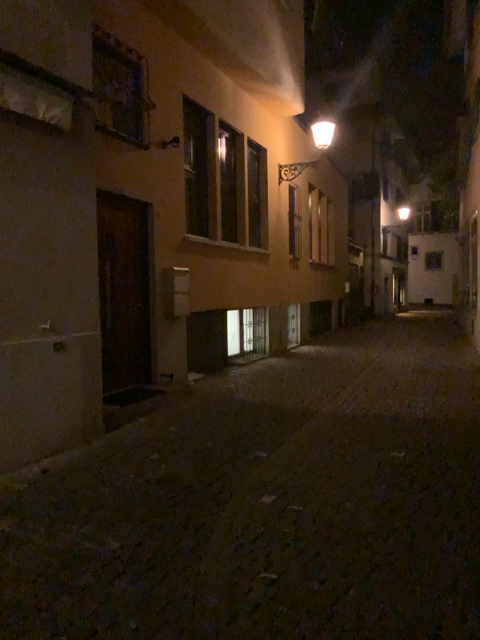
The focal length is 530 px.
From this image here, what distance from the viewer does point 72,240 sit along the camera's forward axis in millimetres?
4641

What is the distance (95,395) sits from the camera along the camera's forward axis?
4969 mm

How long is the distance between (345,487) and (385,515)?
49cm

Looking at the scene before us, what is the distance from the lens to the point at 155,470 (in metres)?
4.12

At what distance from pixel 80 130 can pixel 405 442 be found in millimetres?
3938

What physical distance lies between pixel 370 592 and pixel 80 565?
4.83 feet

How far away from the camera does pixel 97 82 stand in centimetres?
493

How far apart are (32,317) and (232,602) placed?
8.93 feet

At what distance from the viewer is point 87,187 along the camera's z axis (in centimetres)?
480

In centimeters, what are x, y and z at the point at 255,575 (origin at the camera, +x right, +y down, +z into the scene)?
(8, 133, 269)

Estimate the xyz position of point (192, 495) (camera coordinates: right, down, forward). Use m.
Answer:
(-0.32, 1.26, 3.68)

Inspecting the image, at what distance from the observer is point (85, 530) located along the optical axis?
312 centimetres

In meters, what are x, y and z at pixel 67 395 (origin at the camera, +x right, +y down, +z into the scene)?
(-1.48, 0.71, 4.59)

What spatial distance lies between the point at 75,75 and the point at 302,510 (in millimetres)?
3943

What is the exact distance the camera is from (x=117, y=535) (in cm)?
308

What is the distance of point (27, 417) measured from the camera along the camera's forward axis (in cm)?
419

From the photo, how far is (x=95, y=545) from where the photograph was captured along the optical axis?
2.96 m

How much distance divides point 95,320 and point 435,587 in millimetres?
3566
